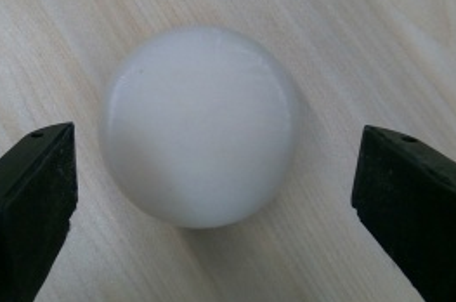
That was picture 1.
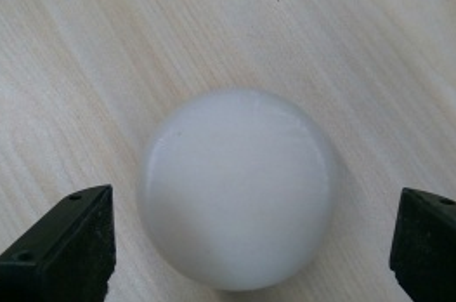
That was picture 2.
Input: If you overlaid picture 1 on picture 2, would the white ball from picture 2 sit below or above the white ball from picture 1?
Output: below
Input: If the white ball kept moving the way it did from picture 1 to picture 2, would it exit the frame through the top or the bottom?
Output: the bottom
